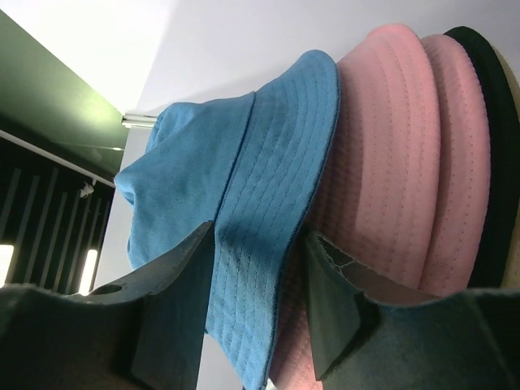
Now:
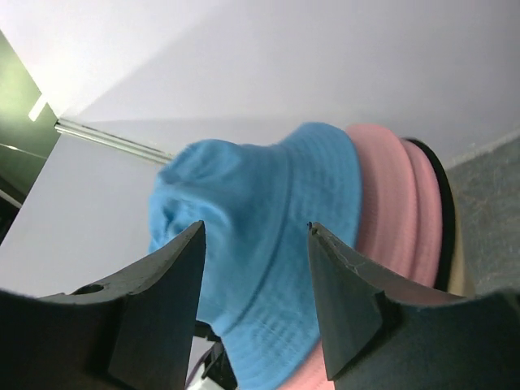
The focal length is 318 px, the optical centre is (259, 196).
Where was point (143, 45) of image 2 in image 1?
[153, 18]
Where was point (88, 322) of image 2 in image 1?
on the gripper
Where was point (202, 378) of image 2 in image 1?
hidden
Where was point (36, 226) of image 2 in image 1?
[127, 215]
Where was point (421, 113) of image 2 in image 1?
out of view
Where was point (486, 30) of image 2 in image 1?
out of view
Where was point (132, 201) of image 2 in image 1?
hidden
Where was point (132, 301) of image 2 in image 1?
on the gripper
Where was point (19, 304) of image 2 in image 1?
on the gripper
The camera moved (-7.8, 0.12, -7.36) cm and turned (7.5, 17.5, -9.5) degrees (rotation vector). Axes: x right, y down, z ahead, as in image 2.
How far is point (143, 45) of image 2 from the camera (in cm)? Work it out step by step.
In image 1: (153, 18)
Lens distortion: small
Without the rotation = (153, 18) rotated by (-7.5, -17.5, 9.5) degrees = (74, 24)
Disparity in x = 74 - 143 = -69 px
Pixels from centre = 74 - 259 = -185 px
Depth = (focal length × move right - pixels from centre × move ahead) / disparity = (318 × (-7.8) - (-185) × (-7.36)) / (-69) = (-2480.4 - 1361.6) / (-69) = -3842 / (-69) = 55.7 cm
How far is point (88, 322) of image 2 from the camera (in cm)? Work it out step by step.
In image 1: it moves with the camera, so can't triangulate
Depth by eye ≈ 4.7 cm
